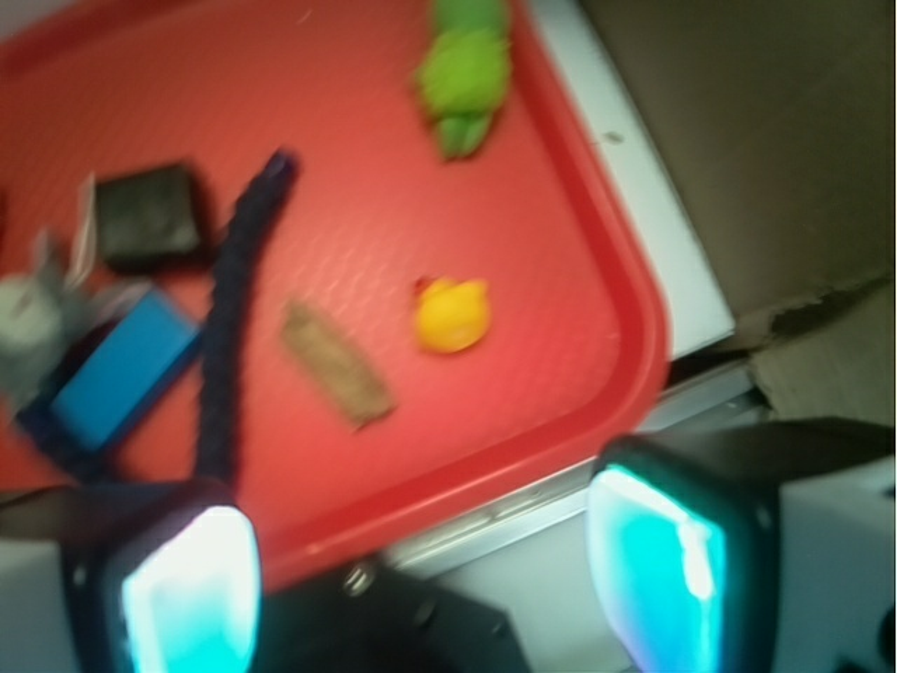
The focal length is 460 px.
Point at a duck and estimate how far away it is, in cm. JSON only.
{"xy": [452, 316], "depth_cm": 21.0}
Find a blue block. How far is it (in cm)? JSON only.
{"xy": [124, 368], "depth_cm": 19.5}
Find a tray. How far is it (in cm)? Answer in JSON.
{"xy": [617, 253], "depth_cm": 22.0}
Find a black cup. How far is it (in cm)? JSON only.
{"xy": [147, 213], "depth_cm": 19.5}
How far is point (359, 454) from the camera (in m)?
0.203
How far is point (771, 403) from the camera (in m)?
0.229
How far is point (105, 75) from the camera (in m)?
0.215
